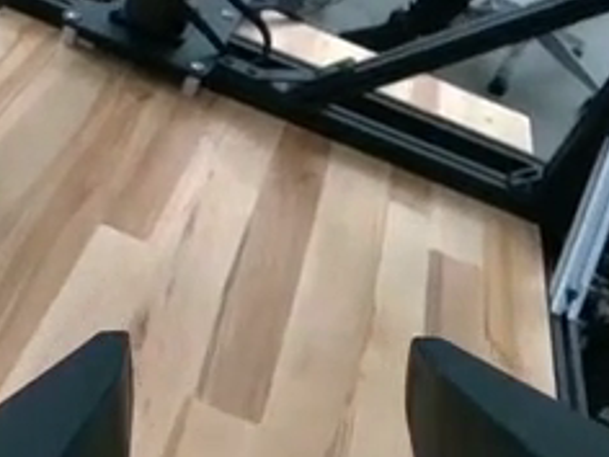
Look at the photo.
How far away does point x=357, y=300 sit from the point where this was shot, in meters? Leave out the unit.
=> 0.559
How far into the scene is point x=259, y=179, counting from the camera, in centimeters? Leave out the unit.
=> 61.7
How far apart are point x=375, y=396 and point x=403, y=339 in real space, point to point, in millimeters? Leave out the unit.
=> 58
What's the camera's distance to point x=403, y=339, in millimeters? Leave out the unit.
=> 547
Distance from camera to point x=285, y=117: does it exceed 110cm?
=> nope
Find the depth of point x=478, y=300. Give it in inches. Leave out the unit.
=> 23.9
